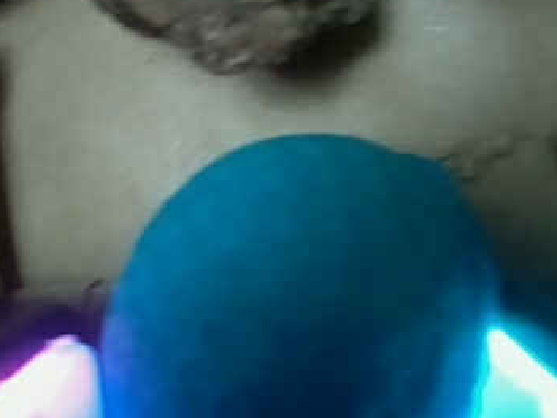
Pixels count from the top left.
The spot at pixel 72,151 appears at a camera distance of 76 millimeters.
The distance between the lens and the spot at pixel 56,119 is 76 millimeters.
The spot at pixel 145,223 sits 75 millimeters from the camera.
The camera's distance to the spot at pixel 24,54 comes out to 75 millimeters.
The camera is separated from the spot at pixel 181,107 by 72 millimeters.
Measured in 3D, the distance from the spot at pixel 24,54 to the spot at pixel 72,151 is 17 millimeters.
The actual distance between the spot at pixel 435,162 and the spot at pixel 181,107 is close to 35 millimeters.
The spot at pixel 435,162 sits 68 millimeters from the camera.
